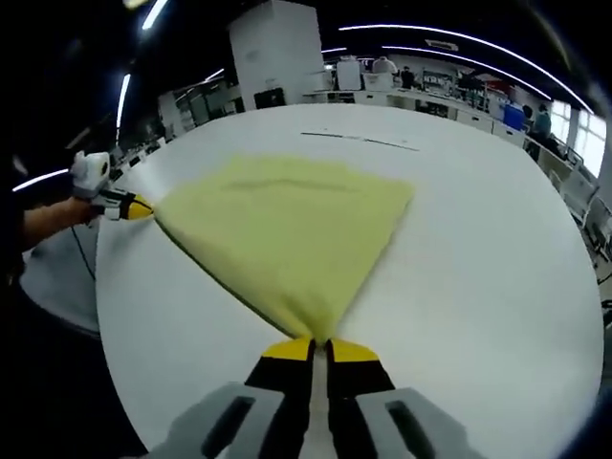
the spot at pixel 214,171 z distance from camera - 0.351 metres.
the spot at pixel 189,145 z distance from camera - 0.681 metres.
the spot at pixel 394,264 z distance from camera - 0.154 metres.
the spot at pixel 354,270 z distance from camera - 0.146 metres.
